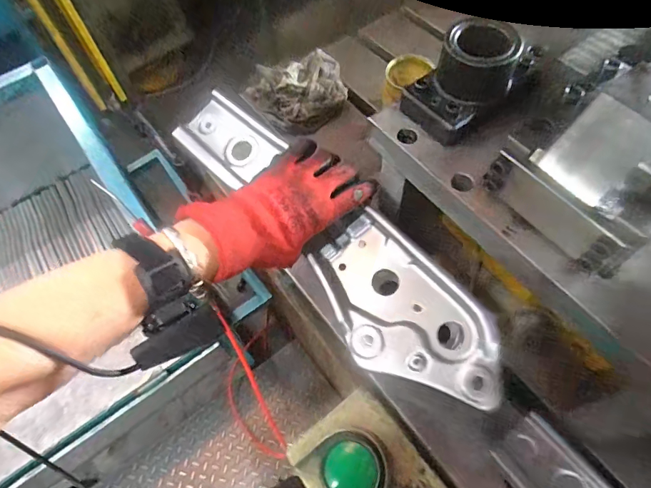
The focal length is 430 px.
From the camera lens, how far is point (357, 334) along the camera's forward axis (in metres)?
0.40

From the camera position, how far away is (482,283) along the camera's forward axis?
0.57 metres

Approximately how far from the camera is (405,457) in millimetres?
521

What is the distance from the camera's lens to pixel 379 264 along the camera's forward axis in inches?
16.55

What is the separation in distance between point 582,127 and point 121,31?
2.56 m

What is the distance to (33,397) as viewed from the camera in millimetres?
289

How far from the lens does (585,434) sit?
1.526ft

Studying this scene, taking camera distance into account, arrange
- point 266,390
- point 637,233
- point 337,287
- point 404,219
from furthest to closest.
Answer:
point 266,390 → point 404,219 → point 337,287 → point 637,233

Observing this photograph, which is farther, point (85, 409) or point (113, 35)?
point (113, 35)

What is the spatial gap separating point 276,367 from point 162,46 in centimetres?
202.4

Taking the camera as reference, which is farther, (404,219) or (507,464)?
(404,219)

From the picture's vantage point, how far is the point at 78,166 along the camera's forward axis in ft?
3.98

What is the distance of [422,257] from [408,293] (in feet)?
0.12

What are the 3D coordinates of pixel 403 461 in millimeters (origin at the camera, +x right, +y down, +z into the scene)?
(94, 262, 520)

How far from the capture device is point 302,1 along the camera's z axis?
2.21m

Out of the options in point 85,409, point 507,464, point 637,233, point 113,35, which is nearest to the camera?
point 637,233

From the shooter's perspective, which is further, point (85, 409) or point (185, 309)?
point (85, 409)

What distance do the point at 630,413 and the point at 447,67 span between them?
40.0 cm

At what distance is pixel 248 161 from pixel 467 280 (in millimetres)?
325

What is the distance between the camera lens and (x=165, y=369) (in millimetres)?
1017

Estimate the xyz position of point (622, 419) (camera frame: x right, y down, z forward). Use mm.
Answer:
(308, 182, 447)

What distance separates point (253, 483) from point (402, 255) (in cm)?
102.6

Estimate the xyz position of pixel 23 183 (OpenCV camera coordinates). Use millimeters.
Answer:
(-814, -162, 1163)
